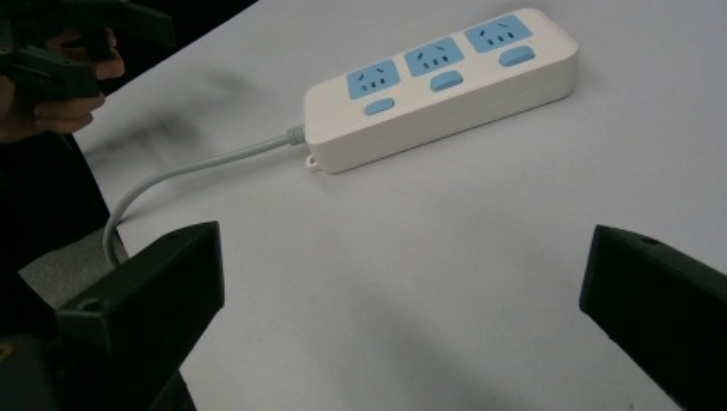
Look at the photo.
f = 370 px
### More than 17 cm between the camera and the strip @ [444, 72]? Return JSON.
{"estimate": true}

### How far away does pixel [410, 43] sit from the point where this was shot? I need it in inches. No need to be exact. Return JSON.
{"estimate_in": 12}

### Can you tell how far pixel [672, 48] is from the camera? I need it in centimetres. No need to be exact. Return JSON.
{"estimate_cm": 22}

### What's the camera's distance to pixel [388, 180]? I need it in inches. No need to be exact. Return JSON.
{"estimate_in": 9}

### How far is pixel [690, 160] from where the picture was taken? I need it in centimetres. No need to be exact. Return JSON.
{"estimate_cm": 17}

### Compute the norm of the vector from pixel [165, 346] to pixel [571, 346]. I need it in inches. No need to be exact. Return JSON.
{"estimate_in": 6}

